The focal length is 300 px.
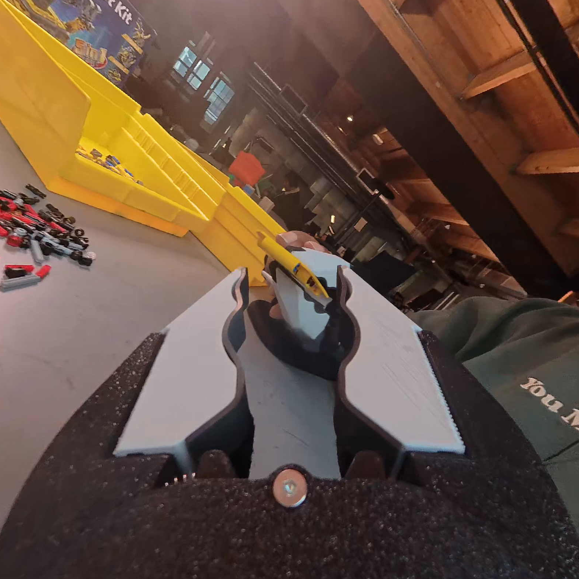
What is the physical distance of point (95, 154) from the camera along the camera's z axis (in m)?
0.468

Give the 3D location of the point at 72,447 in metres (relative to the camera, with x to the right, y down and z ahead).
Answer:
(-0.045, 0.033, 0.062)

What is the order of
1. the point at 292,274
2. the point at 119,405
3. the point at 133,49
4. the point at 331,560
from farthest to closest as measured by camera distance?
the point at 133,49 → the point at 292,274 → the point at 119,405 → the point at 331,560

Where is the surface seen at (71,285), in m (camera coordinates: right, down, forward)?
(-0.163, -0.002, 0.228)

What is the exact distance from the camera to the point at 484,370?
298 mm

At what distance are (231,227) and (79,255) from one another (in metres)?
0.277

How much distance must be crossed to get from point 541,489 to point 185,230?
1.579 ft

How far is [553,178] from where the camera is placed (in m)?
3.760

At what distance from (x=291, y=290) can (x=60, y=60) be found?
538 mm

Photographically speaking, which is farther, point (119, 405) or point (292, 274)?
point (292, 274)

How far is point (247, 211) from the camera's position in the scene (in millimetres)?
493

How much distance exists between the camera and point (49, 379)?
0.159m

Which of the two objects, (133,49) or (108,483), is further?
(133,49)

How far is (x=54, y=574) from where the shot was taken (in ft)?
0.141

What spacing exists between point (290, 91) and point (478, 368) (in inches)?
210.60

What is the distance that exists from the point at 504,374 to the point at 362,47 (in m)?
4.432

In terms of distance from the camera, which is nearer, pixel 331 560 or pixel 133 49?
pixel 331 560

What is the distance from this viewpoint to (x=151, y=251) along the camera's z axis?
36.7 centimetres

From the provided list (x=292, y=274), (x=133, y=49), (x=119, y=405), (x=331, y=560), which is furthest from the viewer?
(x=133, y=49)

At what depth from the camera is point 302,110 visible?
4.904 meters

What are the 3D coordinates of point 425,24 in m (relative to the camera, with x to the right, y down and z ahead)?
(1.494, -2.874, 3.304)

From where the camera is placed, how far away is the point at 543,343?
0.293 m

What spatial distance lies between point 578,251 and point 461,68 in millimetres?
3023
